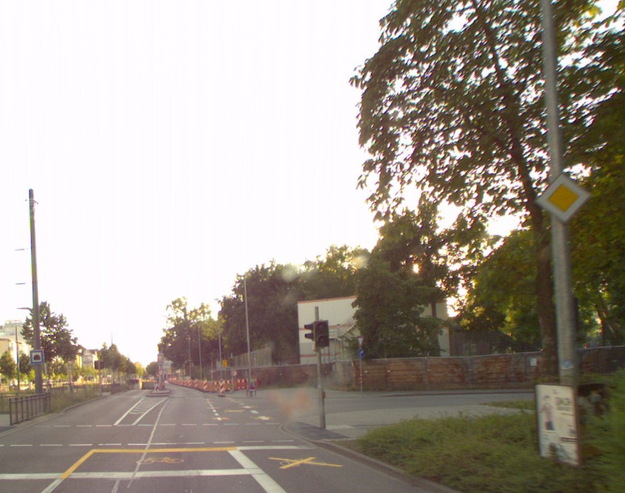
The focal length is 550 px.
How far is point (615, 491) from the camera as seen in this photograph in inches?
221

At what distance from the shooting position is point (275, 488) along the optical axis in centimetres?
697

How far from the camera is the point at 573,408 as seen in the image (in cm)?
663

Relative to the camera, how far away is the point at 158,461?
909 centimetres

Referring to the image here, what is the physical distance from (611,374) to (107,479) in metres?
6.70

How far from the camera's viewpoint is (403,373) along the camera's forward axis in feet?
127

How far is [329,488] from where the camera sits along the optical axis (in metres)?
7.06

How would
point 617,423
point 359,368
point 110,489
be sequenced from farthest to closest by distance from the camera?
point 359,368 → point 110,489 → point 617,423

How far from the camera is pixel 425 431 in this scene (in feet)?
31.1

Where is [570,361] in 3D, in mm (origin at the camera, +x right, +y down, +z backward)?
(14750, 7130, -37176)

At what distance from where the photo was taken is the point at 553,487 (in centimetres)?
613

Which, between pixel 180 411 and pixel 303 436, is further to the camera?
pixel 180 411

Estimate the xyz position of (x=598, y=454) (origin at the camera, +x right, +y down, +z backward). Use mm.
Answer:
(2433, 1849, -5365)

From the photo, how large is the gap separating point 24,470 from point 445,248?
62.7 metres

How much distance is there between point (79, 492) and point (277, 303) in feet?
216

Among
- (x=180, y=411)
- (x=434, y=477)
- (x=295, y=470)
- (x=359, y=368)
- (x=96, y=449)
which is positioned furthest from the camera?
(x=359, y=368)

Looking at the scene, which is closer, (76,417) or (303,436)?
(303,436)

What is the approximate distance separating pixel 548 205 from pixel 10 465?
8.70 m

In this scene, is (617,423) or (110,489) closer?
(617,423)

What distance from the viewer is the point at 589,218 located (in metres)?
10.3

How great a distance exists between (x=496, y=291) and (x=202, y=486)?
7372mm

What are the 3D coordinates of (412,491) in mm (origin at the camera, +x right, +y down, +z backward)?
(1266, 3057, -7065)

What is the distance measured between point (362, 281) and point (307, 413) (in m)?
18.1
